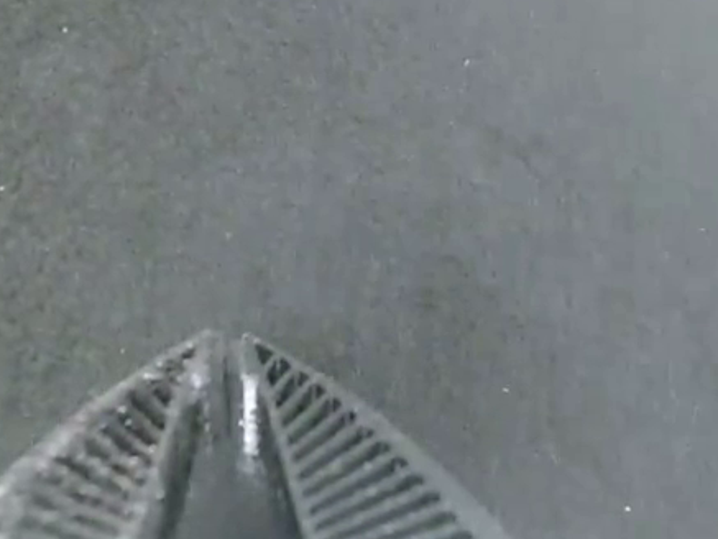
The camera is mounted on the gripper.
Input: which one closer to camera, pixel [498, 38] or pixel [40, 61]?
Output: pixel [40, 61]
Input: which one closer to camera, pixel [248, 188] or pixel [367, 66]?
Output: pixel [248, 188]
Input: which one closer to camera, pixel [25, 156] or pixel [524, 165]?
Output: pixel [25, 156]
